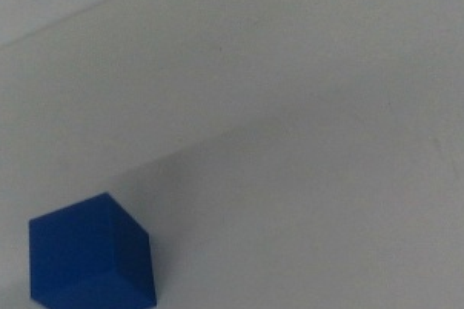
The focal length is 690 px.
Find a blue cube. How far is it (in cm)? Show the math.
Location: (92, 262)
Endpoints: (29, 282), (149, 243)
Size in the image = √((149 − 29)² + (282 − 243)²) = 126 px
Physical size ≈ 7.4 cm
Depth = focal length × physical size ÷ size in the image = 690 × 7.4 ÷ 126 = 40.5 cm
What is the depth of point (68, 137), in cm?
49.8
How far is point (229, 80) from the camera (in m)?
0.465
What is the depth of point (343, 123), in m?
0.417
